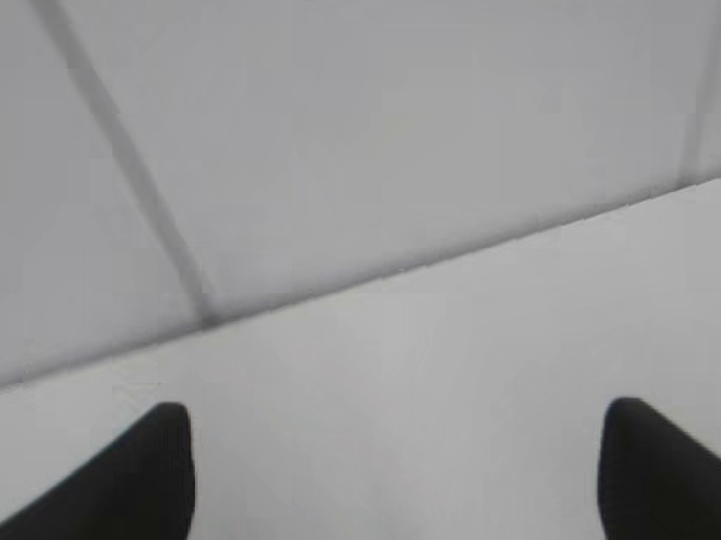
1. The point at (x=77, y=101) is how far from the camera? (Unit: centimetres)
33.9 centimetres
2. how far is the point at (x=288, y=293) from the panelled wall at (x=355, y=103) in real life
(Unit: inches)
6.1 inches
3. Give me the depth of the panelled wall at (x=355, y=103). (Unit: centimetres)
37.9 centimetres
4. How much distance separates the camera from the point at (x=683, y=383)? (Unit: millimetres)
396 millimetres
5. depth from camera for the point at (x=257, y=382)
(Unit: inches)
16.7 inches
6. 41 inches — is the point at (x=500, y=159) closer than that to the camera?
yep
